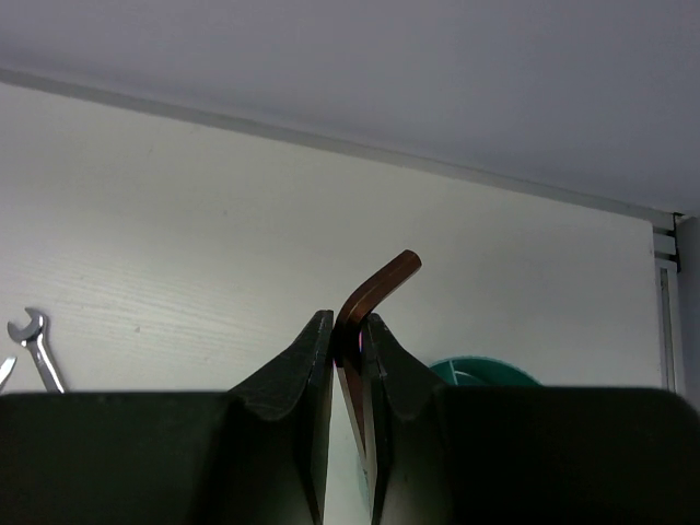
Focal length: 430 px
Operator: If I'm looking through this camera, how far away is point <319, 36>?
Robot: Depth: 343 mm.
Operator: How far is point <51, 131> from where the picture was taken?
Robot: Roughly 425 mm.
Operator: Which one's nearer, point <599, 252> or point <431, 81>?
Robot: Closer: point <431, 81>
